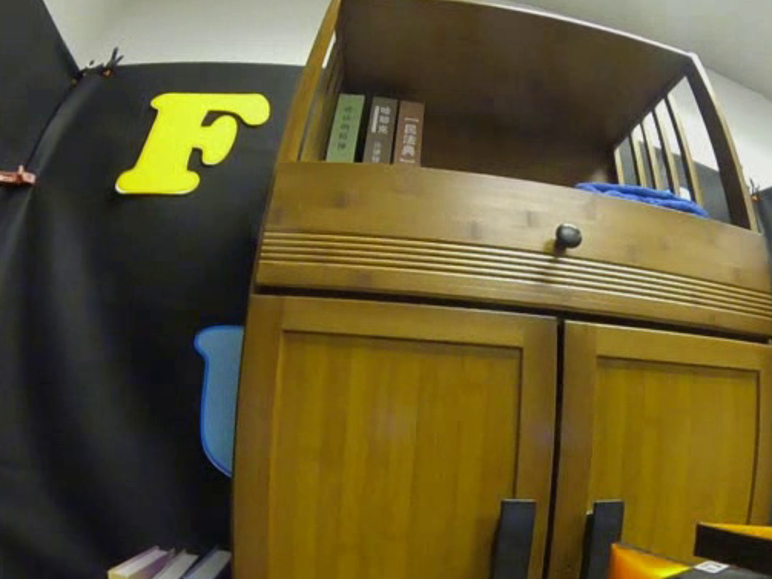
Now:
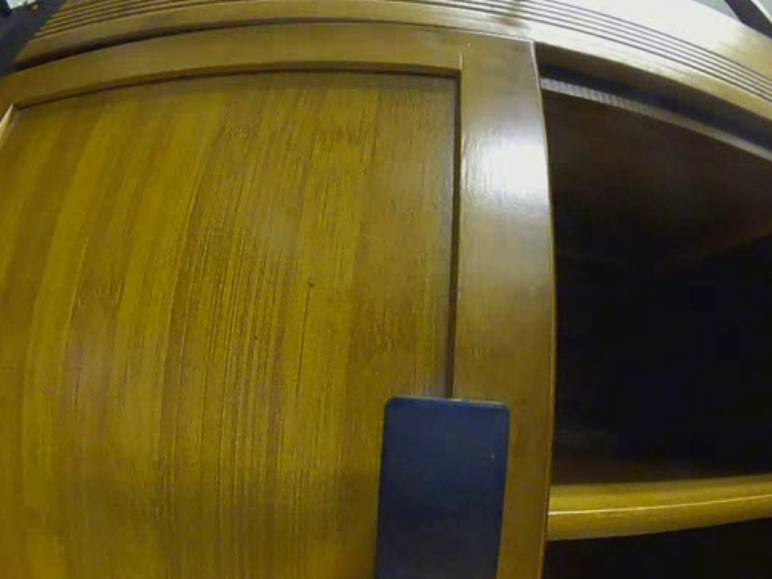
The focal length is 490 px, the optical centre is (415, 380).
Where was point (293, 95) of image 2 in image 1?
[451, 360]
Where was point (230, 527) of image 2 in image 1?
[437, 540]
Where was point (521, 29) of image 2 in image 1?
[554, 294]
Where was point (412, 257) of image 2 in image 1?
[503, 441]
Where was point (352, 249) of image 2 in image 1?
[482, 439]
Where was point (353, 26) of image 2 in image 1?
[474, 311]
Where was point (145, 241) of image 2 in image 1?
[397, 433]
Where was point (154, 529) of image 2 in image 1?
[406, 543]
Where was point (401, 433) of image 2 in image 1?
[506, 511]
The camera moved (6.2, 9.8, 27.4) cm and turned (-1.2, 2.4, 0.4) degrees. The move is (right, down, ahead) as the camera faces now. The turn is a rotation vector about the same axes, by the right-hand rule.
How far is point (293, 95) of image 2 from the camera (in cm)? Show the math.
Match in image 1: (451, 360)
Lens distortion: too large to triangulate
Depth: about 16.0 cm
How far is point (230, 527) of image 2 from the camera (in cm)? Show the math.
Match in image 1: (437, 540)
Lens distortion: too large to triangulate
Depth: about 14.2 cm
